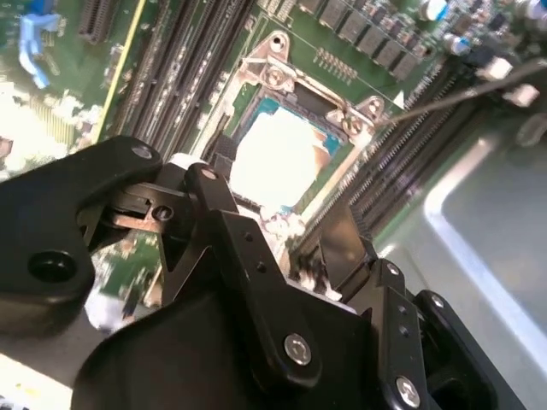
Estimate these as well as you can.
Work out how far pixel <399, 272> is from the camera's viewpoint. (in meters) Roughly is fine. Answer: ~0.12 meters
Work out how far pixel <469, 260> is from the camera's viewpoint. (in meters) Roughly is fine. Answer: ~0.16 meters
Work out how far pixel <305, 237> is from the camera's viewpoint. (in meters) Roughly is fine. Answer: ~0.21 meters
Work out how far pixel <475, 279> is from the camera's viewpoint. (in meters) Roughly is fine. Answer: ~0.15 meters
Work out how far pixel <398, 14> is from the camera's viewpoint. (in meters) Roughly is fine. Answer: ~0.14 meters
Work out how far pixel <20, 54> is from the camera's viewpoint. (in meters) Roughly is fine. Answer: ~0.13 meters
